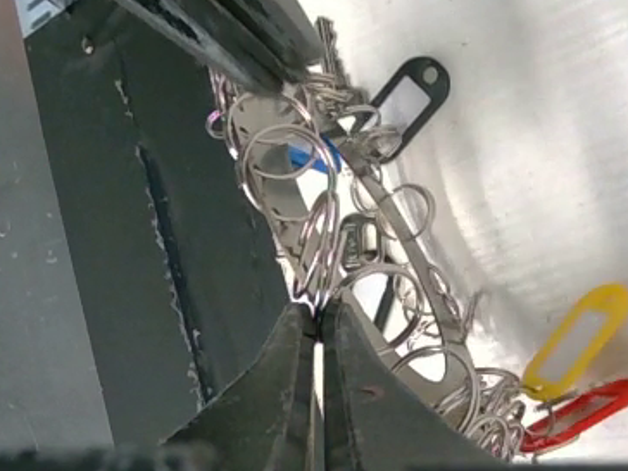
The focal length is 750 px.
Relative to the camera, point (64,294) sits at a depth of 0.400 meters.
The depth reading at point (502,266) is 0.272 meters.
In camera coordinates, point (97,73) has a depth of 0.380 meters.
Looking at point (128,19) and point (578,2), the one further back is point (128,19).
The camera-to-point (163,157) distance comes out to 0.360 meters.
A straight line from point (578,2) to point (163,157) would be 0.200 meters long.
